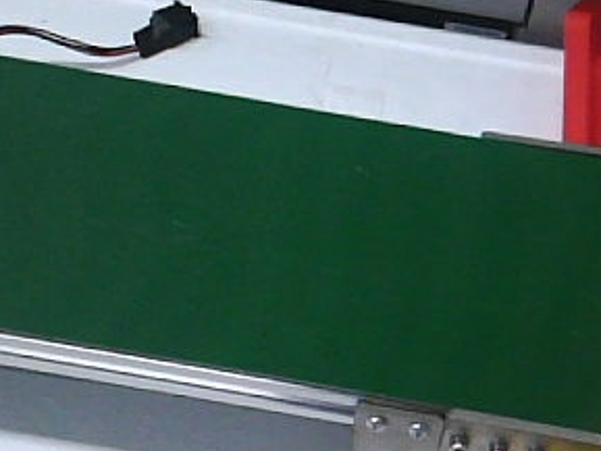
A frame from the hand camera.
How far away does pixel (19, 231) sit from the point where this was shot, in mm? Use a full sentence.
In camera coordinates, pixel (19, 231) has a depth of 417 mm.

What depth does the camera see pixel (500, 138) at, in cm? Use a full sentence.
The distance between the lens and pixel (500, 138) is 46.3 cm.

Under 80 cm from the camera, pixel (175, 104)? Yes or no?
yes

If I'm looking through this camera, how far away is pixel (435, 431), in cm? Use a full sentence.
From the lens, pixel (435, 431) is about 37.0 cm away.

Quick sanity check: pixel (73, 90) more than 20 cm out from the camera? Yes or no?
yes

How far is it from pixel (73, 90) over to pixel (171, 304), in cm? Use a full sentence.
A straight line from pixel (73, 90) to pixel (171, 304) would be 13.1 cm long.

